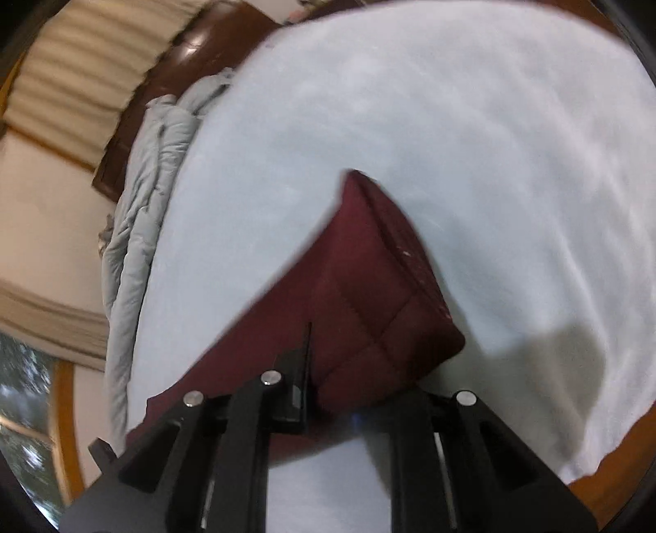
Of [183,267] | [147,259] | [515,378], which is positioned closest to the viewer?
[515,378]

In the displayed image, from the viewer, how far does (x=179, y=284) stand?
0.452m

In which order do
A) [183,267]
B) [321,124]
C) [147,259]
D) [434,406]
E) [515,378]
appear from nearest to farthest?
[434,406]
[515,378]
[321,124]
[183,267]
[147,259]

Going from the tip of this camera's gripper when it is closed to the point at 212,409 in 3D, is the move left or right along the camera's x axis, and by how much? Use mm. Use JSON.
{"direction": "left", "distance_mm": 39}

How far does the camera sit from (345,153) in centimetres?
20.0

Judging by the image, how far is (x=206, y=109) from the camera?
3.237 feet

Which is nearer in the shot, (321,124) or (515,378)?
(515,378)

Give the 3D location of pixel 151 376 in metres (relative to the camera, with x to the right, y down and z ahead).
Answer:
(-0.446, 0.265, 0.474)

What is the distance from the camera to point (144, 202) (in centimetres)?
83.8

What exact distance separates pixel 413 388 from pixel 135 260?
104.2 centimetres

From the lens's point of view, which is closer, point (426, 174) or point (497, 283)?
point (497, 283)

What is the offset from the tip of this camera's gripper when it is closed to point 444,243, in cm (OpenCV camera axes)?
(6.3, -5.2, 0.0)

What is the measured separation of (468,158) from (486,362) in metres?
0.119

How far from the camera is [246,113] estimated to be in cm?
49.9

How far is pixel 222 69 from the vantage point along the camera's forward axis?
1.083m

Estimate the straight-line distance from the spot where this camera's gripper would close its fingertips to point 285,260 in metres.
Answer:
0.104

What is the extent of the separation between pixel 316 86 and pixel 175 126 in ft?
3.406

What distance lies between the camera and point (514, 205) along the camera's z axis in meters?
0.105

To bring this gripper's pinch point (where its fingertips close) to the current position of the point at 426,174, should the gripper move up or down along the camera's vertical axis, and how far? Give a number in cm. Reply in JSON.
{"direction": "up", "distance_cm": 9.8}

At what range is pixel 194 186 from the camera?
61.2cm

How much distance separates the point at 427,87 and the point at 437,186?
106 mm

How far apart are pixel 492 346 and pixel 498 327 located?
0.034 feet

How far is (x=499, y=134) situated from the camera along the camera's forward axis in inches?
4.50

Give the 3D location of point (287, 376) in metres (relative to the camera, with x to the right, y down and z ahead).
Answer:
(-0.015, 0.038, 0.085)

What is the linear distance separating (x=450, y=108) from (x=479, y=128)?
0.111 feet

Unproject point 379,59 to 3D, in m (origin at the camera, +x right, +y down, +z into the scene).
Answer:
(0.058, -0.248, 0.213)

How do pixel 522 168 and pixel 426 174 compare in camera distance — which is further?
pixel 426 174
